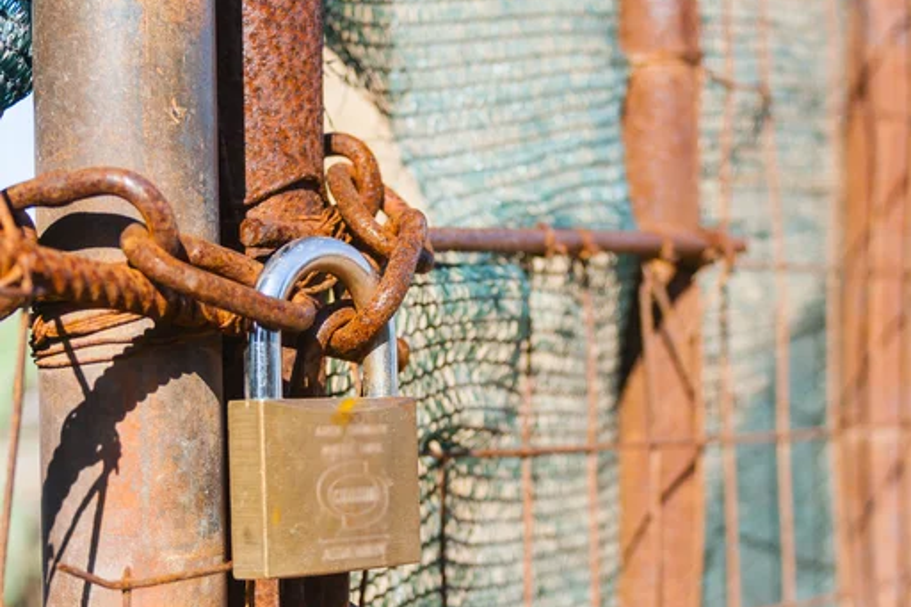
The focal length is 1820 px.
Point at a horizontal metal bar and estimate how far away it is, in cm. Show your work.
Location: (588, 242)
Edges: (431, 239), (744, 246)
Size in pixels = sqrt((744 - 431)^2 + (246 - 239)^2) = 313 px
Real size: about 11.8 cm
Depth = focal length * real size / size in pixels = 1820 * 11.8 / 313 = 68.6 cm
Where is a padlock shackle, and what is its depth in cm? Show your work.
Location: (283, 287)
Edges: (280, 397), (319, 237)
Size in pixels = sqrt((319 - 280)^2 + (397 - 237)^2) = 165 px
Real size: about 4.3 cm
Depth = focal length * real size / size in pixels = 1820 * 4.3 / 165 = 47.4 cm
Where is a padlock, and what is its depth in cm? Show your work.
Location: (321, 447)
Edges: (317, 237), (324, 572)
Size in pixels = sqrt((324 - 317)^2 + (572 - 237)^2) = 335 px
Real size: about 8.6 cm
Depth = focal length * real size / size in pixels = 1820 * 8.6 / 335 = 46.7 cm
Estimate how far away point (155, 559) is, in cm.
46.9
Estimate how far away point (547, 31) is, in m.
0.731
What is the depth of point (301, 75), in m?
0.514
